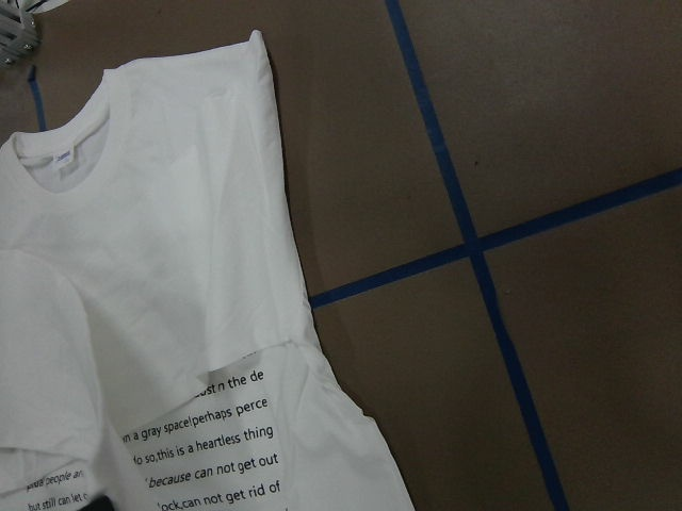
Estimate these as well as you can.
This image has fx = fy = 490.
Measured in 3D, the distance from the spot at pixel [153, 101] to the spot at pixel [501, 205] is 0.34 meters.
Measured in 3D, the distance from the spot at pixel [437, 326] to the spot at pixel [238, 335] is 0.17 meters.
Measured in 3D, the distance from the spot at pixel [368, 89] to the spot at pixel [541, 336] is 0.23 meters.
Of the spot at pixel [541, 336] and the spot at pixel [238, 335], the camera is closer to the spot at pixel [541, 336].
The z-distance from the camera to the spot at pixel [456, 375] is 0.35 meters.
